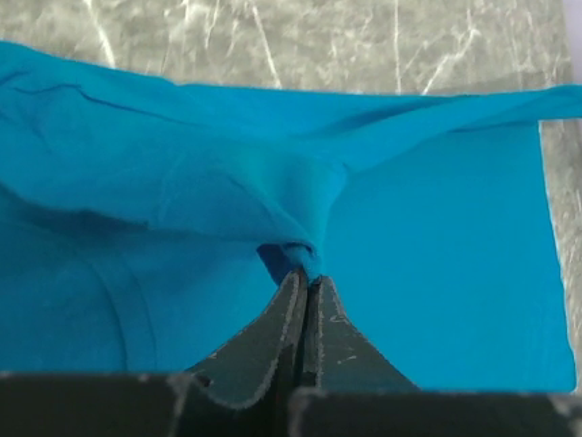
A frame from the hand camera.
Question: Which of pixel (167, 256) and pixel (355, 172) is at the front, depth-wise?
Answer: pixel (167, 256)

Question: Figure out whether pixel (215, 73) or pixel (119, 165) is nearer the camera.
Answer: pixel (119, 165)

Question: Which is the more faraway one, pixel (437, 227) or pixel (53, 248)?
Answer: pixel (437, 227)

